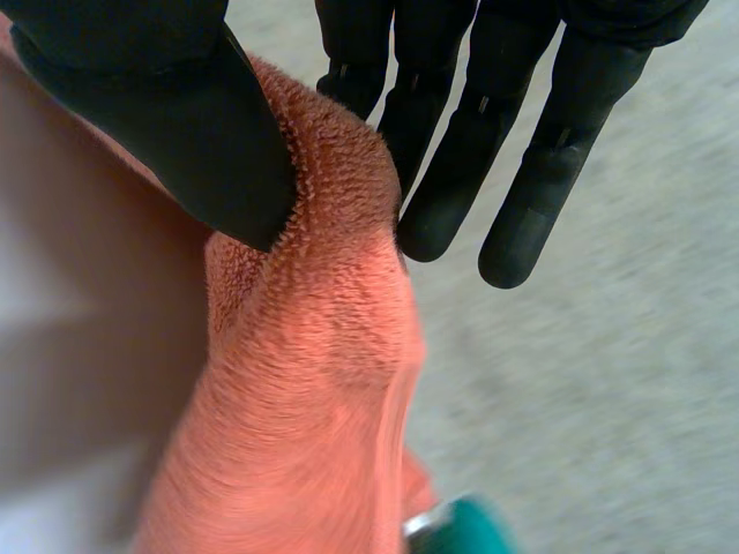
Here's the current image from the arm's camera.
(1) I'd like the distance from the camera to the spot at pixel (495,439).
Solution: 484 millimeters.
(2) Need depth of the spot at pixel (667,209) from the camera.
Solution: 458 millimeters.
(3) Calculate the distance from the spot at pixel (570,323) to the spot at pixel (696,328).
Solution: 122 millimeters.
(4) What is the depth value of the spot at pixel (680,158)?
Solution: 457 millimeters.
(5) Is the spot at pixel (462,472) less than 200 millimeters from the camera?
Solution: No.
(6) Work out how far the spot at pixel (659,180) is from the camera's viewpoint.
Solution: 459 millimeters.
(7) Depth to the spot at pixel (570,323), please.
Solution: 472 millimeters.
